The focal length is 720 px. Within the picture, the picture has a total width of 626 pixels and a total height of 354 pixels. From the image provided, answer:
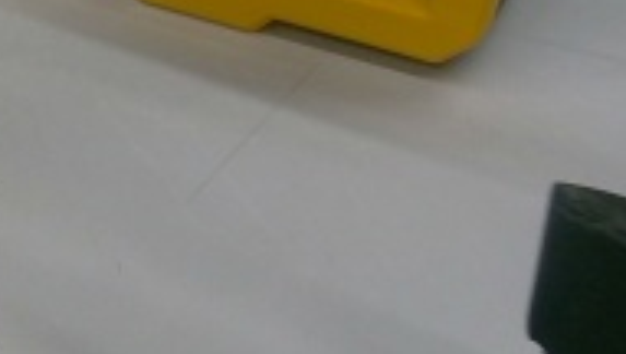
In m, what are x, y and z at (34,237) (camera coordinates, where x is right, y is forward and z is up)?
(-0.073, 0.177, -0.016)

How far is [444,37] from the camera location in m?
0.23

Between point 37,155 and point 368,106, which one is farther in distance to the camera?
point 368,106

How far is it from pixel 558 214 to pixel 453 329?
0.08m

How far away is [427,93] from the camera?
24.1 cm

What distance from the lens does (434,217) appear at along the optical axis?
0.20 m

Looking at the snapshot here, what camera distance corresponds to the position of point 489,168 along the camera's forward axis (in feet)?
0.70

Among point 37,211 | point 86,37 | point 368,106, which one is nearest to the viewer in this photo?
point 37,211

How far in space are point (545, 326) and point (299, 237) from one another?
92mm

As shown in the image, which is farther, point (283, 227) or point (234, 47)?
point (234, 47)

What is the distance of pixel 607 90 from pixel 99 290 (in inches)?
6.98

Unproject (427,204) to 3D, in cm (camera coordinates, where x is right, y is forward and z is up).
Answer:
(3.0, 20.1, -0.8)

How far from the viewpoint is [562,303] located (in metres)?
0.10

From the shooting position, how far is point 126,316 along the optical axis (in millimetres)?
162

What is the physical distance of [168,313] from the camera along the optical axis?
16.4 centimetres

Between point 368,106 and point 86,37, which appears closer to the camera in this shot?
point 368,106

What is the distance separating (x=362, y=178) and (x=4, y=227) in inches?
3.91

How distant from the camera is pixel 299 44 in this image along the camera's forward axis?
0.26m

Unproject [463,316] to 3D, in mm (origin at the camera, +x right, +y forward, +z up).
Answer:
(34, 172, -33)

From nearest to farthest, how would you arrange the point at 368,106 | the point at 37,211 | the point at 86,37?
the point at 37,211 < the point at 368,106 < the point at 86,37

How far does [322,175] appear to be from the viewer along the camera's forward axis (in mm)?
206

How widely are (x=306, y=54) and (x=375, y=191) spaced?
0.07m

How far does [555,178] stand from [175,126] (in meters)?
0.11
